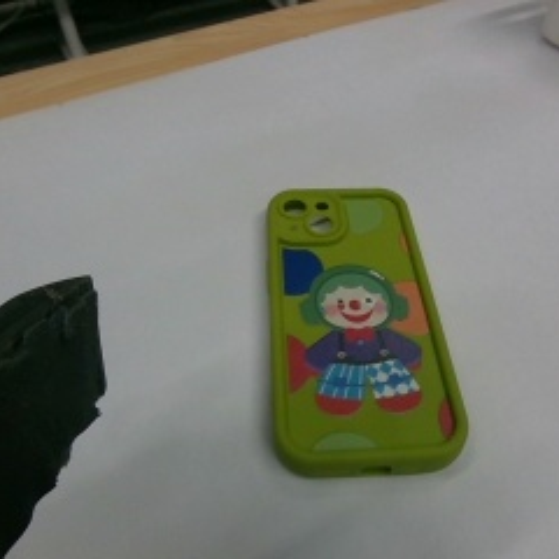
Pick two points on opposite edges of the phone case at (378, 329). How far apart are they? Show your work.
Physical span ≈ 7.4 cm
Edges: (270, 335), (440, 327)
Apparent span = √((440 − 270)² + (335 − 327)²) = 170 px
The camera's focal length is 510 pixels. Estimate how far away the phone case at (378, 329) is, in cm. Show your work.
Depth = focal length × physical span ÷ apparent span = 510 × 7.4 ÷ 170 = 22.2 cm
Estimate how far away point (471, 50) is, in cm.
40.5
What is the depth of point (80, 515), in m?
0.179
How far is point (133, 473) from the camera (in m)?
0.189
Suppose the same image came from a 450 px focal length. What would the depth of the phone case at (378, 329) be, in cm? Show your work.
Depth = focal length × physical span ÷ apparent span = 450 × 7.4 ÷ 170 = 19.6 cm
